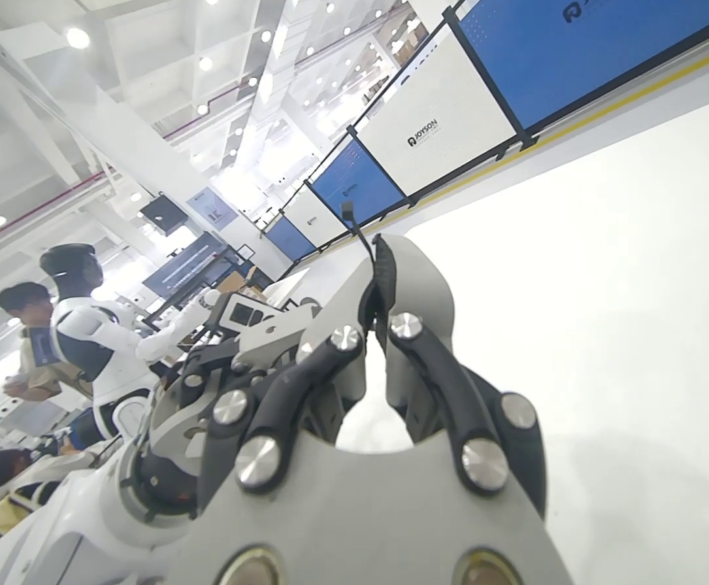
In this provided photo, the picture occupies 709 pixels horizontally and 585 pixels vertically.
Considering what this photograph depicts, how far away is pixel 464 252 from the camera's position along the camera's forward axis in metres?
0.45

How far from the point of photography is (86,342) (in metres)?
1.18

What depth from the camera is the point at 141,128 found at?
10.961ft

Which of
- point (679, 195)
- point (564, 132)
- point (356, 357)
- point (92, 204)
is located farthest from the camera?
point (92, 204)

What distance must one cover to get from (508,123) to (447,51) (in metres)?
0.68

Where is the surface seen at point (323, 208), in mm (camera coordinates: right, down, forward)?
(-390, -1153, 3925)

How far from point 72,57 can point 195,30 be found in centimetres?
146.1

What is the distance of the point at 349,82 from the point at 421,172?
4009 millimetres

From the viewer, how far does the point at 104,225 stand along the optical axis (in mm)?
4558

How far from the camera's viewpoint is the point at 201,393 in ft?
0.63

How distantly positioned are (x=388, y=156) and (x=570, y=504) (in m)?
2.98

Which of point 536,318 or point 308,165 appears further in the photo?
point 308,165

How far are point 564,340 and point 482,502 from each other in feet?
0.76

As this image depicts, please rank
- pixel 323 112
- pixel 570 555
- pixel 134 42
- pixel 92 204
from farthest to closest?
pixel 323 112 → pixel 92 204 → pixel 134 42 → pixel 570 555

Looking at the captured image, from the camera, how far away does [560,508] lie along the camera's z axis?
0.17m

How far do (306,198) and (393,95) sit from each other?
2016mm

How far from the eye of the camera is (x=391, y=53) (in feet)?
16.59

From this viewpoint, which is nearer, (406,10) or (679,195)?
(679,195)

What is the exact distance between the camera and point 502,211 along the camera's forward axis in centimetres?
44.5

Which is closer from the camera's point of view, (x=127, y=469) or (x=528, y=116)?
(x=127, y=469)

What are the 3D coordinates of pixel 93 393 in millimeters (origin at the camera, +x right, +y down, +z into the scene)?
(-918, 343, 1253)

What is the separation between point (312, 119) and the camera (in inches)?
212.33

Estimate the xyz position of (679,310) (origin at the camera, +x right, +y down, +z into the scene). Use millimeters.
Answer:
(226, 13, 175)
